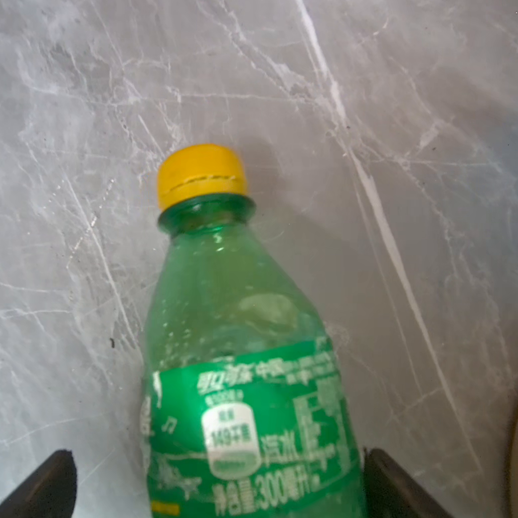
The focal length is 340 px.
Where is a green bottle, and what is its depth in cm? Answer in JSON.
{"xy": [253, 478], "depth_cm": 7.0}
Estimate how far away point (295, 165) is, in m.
0.15
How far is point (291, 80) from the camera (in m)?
0.16
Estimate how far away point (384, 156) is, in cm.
15.8
